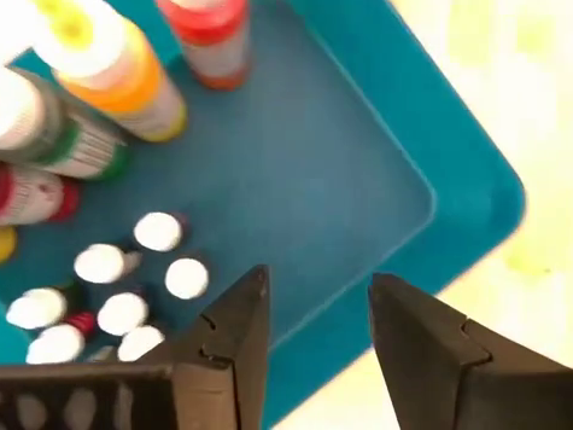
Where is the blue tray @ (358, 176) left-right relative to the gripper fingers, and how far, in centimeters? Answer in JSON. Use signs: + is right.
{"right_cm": 3.0}
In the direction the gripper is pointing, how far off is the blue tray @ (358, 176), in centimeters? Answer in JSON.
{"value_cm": 12.7}
